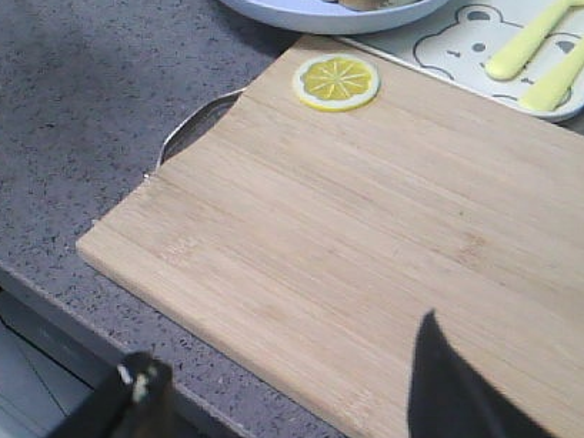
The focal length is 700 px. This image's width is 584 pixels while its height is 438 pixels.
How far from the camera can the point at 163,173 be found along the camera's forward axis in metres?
0.43

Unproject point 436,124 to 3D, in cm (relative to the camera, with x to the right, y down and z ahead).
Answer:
(9.2, -6.0, 45.0)

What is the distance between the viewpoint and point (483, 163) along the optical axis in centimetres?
42.8

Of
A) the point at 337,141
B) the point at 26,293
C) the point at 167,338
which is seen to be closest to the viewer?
the point at 167,338

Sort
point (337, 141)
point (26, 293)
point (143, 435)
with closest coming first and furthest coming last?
point (143, 435) < point (26, 293) < point (337, 141)

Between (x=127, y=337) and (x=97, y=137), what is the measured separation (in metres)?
0.16

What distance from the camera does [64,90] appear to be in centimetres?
50.7

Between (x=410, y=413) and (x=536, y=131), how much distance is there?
1.220 ft

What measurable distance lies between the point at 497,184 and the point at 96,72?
0.30m

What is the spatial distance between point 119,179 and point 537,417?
0.28 metres

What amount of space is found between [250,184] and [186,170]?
4.2cm

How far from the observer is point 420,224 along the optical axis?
399 millimetres

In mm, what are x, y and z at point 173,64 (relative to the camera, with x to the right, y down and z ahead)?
(-89, -115, 522)

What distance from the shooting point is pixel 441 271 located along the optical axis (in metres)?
0.38

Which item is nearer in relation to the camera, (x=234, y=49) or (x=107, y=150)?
(x=107, y=150)

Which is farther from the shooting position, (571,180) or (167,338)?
(571,180)

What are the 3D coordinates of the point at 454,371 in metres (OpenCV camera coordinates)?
(0.023, 0.021, 0.100)

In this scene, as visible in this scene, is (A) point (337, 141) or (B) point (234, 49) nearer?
(A) point (337, 141)

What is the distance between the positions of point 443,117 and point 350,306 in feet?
0.51

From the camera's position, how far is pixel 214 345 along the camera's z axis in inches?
14.43

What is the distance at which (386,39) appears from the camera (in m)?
0.53

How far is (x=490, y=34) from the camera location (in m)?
0.53

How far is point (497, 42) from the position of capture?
52.2cm
